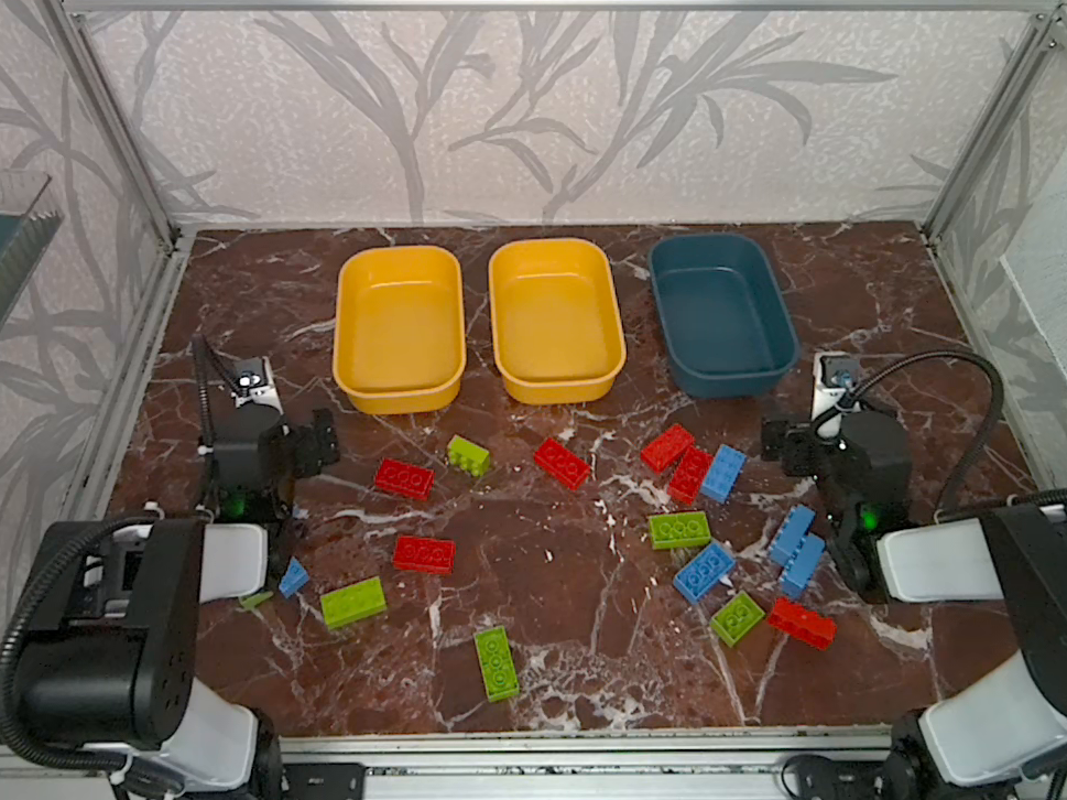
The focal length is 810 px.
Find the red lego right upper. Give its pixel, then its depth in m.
(662, 451), 0.978 m
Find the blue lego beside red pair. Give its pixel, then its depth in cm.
(729, 462), 96.4 cm
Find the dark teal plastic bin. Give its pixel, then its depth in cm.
(723, 317), 114.6 cm
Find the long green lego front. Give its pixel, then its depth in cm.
(498, 661), 81.8 cm
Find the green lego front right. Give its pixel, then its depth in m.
(741, 616), 0.851 m
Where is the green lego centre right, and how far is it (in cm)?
(668, 532), 90.9 cm
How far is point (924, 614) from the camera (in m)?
0.869
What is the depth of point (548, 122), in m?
1.131
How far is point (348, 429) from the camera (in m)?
1.019
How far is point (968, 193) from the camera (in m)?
1.181
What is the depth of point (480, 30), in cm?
102.2
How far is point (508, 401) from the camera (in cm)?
103.7
